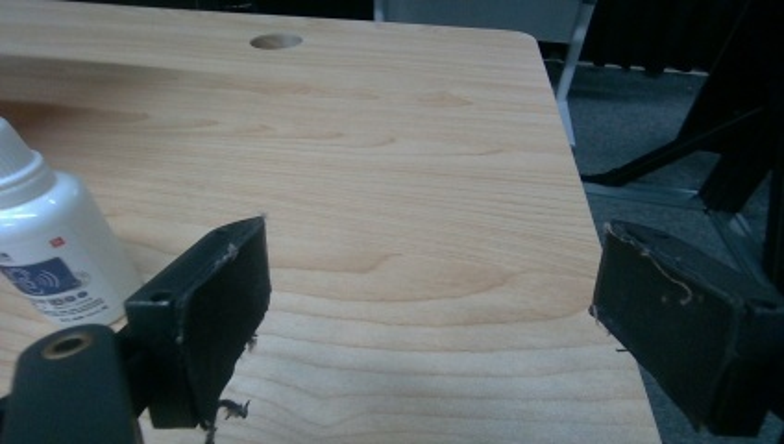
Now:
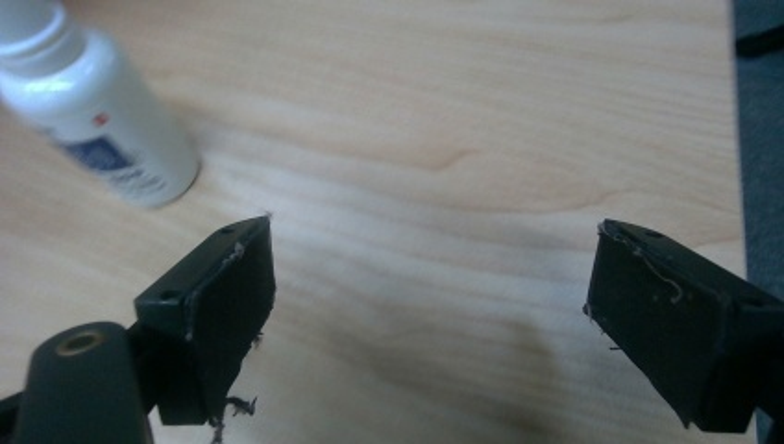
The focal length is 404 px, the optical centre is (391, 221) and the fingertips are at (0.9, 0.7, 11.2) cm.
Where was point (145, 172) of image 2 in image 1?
[88, 295]
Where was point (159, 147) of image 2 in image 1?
[107, 269]
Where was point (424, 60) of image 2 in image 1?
[346, 189]
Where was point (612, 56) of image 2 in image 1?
[494, 177]
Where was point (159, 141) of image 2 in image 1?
[108, 264]
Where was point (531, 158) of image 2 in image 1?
[443, 255]
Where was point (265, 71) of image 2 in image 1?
[208, 206]
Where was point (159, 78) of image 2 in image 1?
[109, 218]
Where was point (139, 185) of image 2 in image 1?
[79, 309]
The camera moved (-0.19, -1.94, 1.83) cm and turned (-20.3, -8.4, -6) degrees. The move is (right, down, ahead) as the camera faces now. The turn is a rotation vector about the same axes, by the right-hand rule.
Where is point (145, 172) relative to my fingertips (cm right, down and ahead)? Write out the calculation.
In image 1: (88, 295)
Lens distortion: small
Without the rotation = (88, 295) rotated by (20.3, 8.4, 6) degrees = (171, 123)
Shift in y = 123 - 172 = -49 px
Pixels from centre = 123 - 221 = -98 px
Depth = (focal length * move down - pixels from centre * move ahead) / shift = (404 * (-1.94) - (-98) * 1.83) / (-49) = (-783.76 - (-179.34)) / (-49) = -604.42 / (-49) = 12.3 cm
Right of the camera = (x - centre x) * depth / focal length = (145 - 391) * 12.3 / 404 = -7.5 cm
Down from the camera = (y - centre y) * depth / focal length = (172 - 221) * 12.3 / 404 = -1.5 cm
Offset = (right, down, depth) - fingertips = (-7.5, -1.5, 12.3) - (0.9, 0.7, 11.2) = (-8.4, -2.2, 1.1) cm
Between the fingers? no
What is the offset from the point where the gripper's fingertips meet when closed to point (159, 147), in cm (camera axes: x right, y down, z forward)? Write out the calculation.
In image 1: (107, 269)
Lens distortion: small
Without the rotation = (107, 269) rotated by (20.3, 8.4, 6) degrees = (185, 100)
Shift in y = 100 - 147 = -47 px
Pixels from centre = 100 - 221 = -121 px
Depth = (focal length * move down - pixels from centre * move ahead) / shift = (404 * (-1.94) - (-121) * 1.83) / (-47) = (-783.76 - (-221.43)) / (-47) = -562.33 / (-47) = 12.0 cm
Right of the camera = (x - centre x) * depth / focal length = (159 - 391) * 12.0 / 404 = -6.9 cm
Down from the camera = (y - centre y) * depth / focal length = (147 - 221) * 12.0 / 404 = -2.2 cm
Offset = (right, down, depth) - fingertips = (-6.9, -2.2, 12.0) - (0.9, 0.7, 11.2) = (-7.8, -2.9, 0.8) cm
Between the fingers? no
